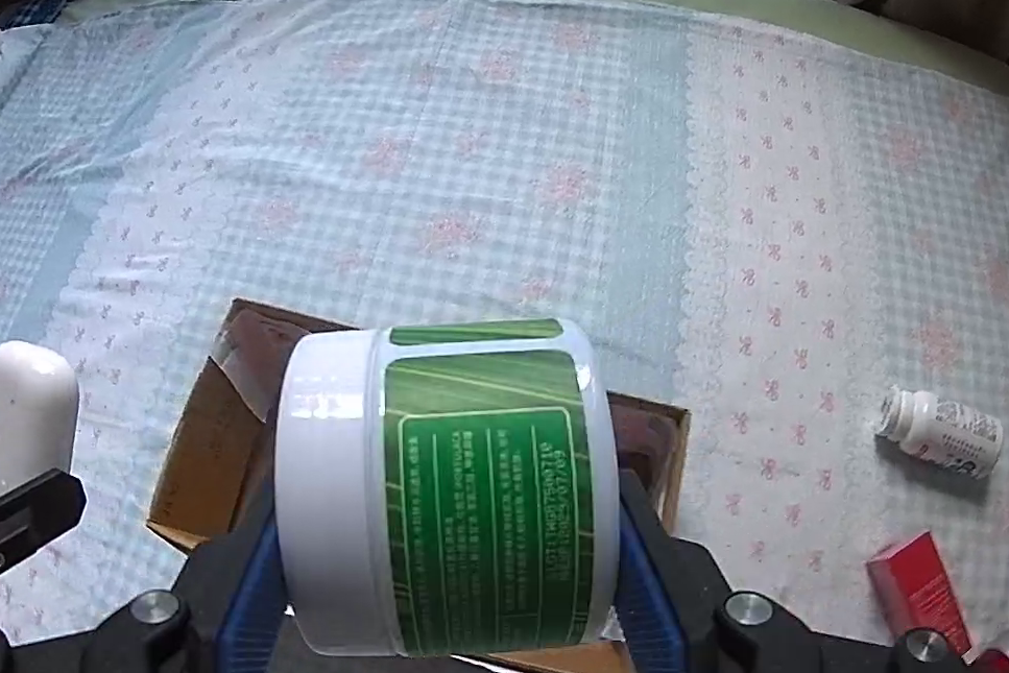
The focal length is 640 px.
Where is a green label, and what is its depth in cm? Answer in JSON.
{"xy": [483, 434], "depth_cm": 9.9}
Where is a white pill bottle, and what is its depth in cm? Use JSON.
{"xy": [448, 472], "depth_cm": 9.7}
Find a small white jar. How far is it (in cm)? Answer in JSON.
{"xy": [946, 434], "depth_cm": 35.7}
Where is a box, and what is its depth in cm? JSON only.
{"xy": [216, 448], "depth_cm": 43.6}
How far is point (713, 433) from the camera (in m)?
0.439
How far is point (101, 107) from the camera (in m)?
0.725
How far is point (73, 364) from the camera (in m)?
0.556
